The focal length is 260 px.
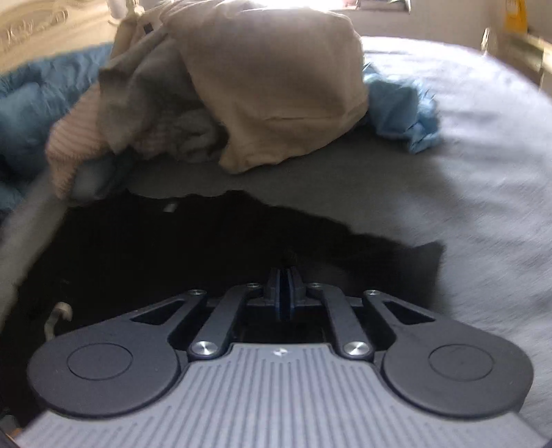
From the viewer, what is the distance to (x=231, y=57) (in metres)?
0.20

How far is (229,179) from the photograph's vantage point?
26.6 cm

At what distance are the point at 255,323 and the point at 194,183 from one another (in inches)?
8.51

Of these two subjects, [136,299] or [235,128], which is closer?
[136,299]

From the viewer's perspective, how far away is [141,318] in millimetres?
68

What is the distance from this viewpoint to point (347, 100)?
217 mm

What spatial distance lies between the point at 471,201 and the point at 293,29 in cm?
20.7

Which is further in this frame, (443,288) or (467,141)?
(467,141)

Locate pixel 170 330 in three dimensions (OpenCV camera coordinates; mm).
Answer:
(-30, 31, 61)

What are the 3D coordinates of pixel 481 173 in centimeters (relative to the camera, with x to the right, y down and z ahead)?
(20.3, -4.3, 19.8)

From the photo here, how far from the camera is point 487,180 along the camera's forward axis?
0.19 metres

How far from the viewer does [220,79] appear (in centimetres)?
21.2

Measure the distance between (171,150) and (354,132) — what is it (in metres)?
0.24

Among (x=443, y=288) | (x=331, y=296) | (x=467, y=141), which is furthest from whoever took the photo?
(x=467, y=141)

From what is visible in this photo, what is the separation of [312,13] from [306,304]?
0.21m

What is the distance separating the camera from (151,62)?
225mm

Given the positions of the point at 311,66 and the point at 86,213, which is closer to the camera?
the point at 311,66

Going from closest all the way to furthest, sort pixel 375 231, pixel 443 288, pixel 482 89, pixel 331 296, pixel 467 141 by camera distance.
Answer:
pixel 331 296
pixel 443 288
pixel 375 231
pixel 467 141
pixel 482 89

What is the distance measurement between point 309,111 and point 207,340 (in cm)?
21.6

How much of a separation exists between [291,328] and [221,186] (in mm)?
194

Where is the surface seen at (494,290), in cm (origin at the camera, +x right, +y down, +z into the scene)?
(14.2, 5.0, 12.1)

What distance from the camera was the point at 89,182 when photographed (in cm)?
29.5

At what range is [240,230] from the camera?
199mm
